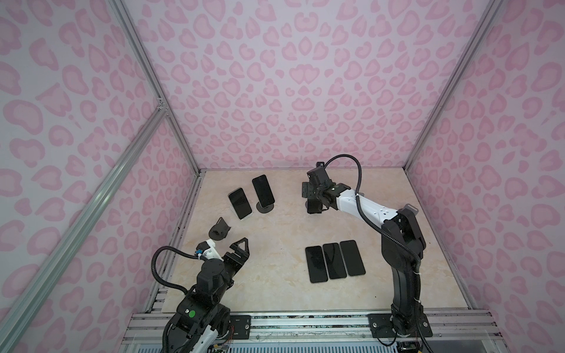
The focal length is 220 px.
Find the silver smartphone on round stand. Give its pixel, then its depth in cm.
(263, 191), 98.7 cm
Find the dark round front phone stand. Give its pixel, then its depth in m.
(219, 231), 0.922 m
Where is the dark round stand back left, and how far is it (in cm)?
(263, 209), 105.0 cm
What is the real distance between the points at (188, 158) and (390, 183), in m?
1.090
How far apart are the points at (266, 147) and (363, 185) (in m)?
0.558
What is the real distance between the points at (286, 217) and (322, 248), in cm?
21.9
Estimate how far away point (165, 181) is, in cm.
98.6
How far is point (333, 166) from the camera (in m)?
1.267
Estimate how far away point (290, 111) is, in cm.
100.2
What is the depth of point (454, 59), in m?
0.845
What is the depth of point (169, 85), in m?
0.902
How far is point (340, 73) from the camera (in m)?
0.886
